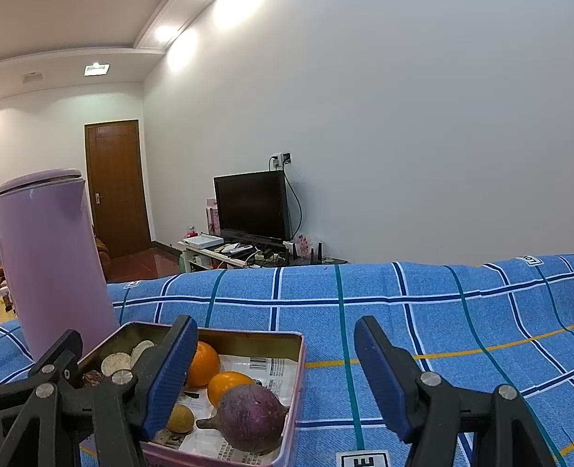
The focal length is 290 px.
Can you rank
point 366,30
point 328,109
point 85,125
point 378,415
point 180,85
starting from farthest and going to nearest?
point 85,125
point 180,85
point 328,109
point 366,30
point 378,415

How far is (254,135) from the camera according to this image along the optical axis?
2042 millimetres

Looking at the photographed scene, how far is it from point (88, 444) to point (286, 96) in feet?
6.347

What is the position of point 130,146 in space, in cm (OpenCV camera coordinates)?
(-235.1, -134.3, 376.0)

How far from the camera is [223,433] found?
15.2 cm

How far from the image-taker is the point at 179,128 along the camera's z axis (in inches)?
114.70

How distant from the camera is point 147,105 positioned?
3627 millimetres

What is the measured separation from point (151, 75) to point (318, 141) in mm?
3312

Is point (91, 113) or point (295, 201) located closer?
point (295, 201)

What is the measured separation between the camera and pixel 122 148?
12.054ft

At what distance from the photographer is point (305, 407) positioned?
0.698 ft

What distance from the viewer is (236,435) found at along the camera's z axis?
14.6cm

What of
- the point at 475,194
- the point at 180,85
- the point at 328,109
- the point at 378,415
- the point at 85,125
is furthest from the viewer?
the point at 85,125

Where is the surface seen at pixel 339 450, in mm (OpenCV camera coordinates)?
(40, 155, 161)

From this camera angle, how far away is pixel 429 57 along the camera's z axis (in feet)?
3.467

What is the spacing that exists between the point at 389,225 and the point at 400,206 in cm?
11.6

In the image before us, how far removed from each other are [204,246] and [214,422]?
2.081m

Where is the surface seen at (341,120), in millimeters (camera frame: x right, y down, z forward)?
(309, -629, 1497)

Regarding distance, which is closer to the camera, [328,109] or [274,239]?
[328,109]

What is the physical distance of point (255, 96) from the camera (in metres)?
1.959

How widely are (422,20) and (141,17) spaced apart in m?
2.886

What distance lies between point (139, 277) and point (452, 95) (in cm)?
326.5

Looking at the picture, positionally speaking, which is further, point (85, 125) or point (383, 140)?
point (85, 125)
